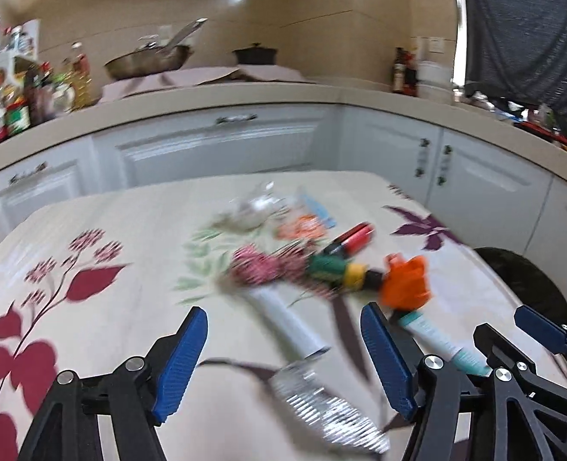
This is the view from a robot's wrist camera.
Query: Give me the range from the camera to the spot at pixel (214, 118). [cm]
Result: 66.1 cm
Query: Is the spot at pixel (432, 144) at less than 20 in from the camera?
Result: no
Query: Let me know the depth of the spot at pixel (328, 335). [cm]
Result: 18.7 cm
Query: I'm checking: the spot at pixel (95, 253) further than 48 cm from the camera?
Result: no
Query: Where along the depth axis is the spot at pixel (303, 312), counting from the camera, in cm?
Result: 20.6 cm
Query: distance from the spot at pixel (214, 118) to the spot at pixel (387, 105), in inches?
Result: 20.3 in
